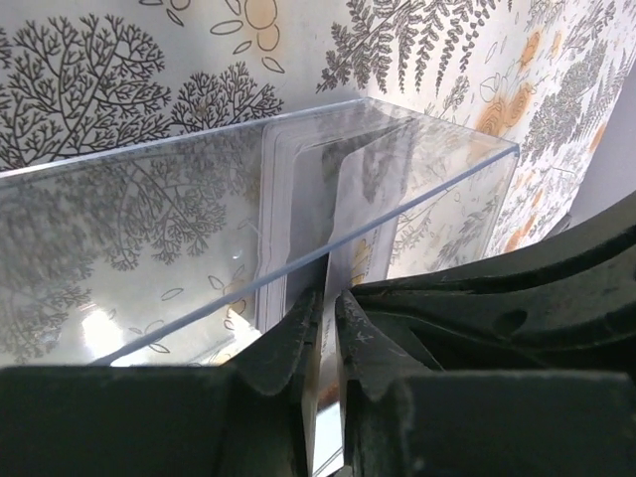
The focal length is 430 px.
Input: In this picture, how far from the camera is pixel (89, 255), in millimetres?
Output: 115 mm
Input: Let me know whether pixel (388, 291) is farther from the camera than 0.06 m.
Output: yes
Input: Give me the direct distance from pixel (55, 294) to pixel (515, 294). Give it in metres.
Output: 0.117 m
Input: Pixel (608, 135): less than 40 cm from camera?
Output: no
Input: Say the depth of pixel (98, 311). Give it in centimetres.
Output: 12.4 cm
